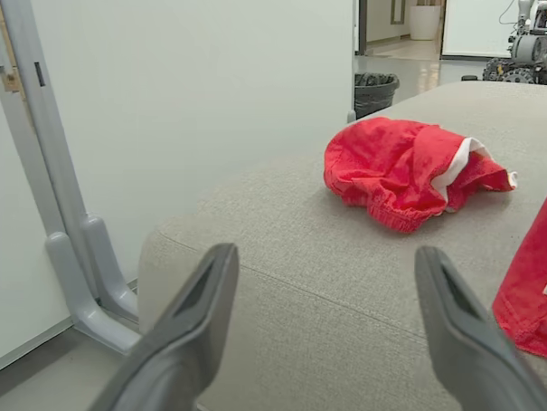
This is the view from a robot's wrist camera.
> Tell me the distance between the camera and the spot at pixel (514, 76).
2321 mm.
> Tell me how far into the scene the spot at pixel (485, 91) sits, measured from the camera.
1010 mm.
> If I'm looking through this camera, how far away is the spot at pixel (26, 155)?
711 mm.
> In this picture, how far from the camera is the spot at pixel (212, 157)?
1026 mm.
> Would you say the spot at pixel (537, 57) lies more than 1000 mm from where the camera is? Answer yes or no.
Yes.
